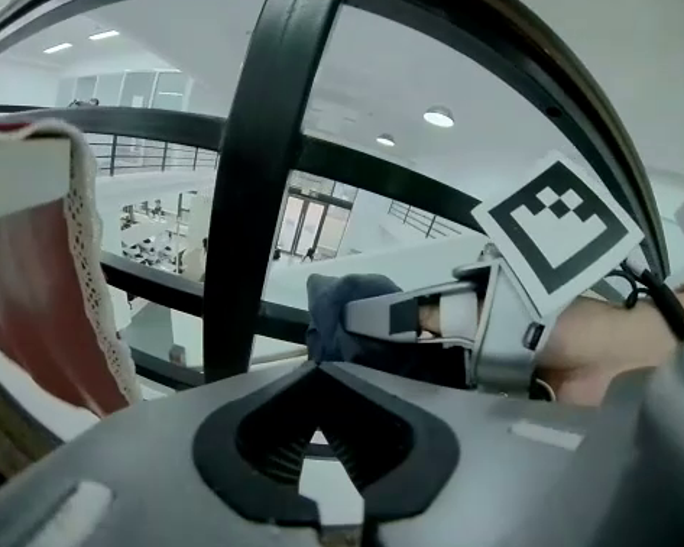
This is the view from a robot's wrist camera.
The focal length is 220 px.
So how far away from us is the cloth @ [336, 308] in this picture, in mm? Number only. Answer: 186
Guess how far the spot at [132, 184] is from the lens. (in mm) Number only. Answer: 2239
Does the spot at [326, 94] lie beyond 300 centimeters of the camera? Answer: Yes
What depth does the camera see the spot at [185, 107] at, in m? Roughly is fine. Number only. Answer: 3.18
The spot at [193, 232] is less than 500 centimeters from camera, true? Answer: No
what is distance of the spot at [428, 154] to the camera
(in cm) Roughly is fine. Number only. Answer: 541
